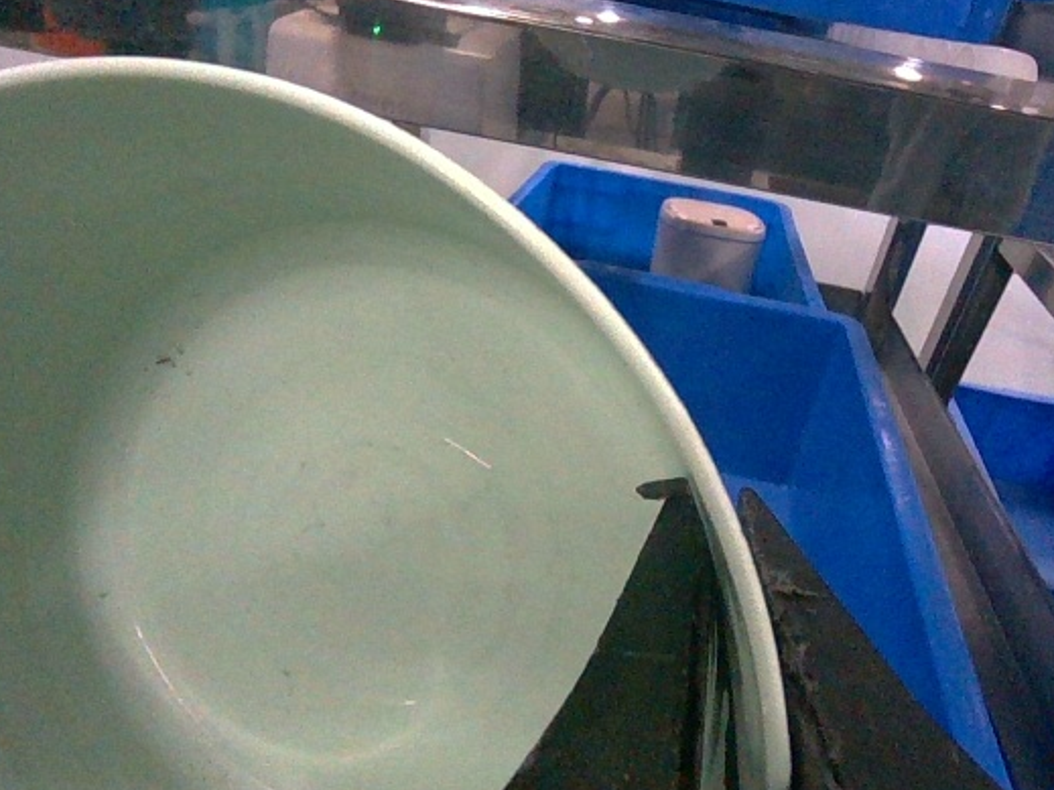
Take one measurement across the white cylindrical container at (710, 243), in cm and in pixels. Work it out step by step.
Physical size ≈ 12.9 cm
Edge pixels: (658, 231), (759, 254)
Size in pixels = √((759 - 658)² + (254 - 231)²) = 104 px
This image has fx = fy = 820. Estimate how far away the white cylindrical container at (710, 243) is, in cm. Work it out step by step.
Depth = focal length × physical size / size in pixels = 820 × 12.9 / 104 = 101.7 cm
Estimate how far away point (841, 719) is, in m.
0.07
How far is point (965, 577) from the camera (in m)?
0.68
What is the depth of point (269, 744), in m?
0.12
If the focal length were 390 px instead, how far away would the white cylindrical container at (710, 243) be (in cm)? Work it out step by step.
Depth = focal length × physical size / size in pixels = 390 × 12.9 / 104 = 48.4 cm
